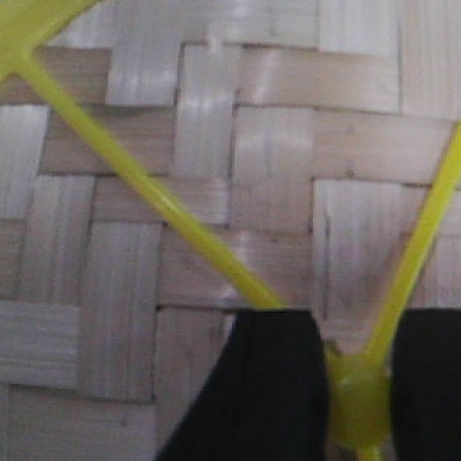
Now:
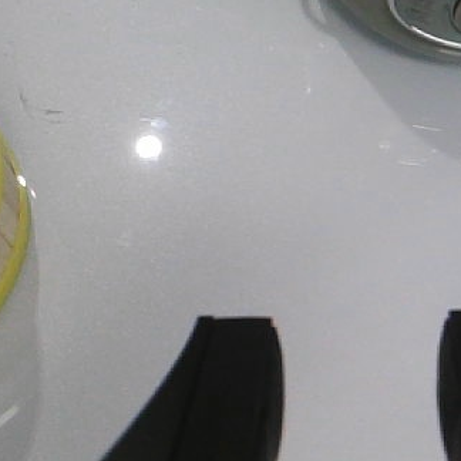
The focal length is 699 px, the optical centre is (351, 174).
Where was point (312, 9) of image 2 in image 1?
out of view
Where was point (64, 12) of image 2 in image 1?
out of view
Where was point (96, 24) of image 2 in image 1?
out of view
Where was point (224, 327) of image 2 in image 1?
on the gripper
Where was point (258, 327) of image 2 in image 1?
on the gripper
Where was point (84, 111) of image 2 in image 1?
out of view
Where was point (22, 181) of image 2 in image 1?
out of view
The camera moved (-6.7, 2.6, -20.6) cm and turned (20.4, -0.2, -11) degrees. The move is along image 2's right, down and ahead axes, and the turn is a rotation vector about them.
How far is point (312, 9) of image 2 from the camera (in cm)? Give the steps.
In image 1: out of view, so can't triangulate
Depth by eye ≈ 53.2 cm
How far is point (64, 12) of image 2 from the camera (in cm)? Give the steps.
In image 1: out of view, so can't triangulate
Depth by eye ≈ 50.0 cm
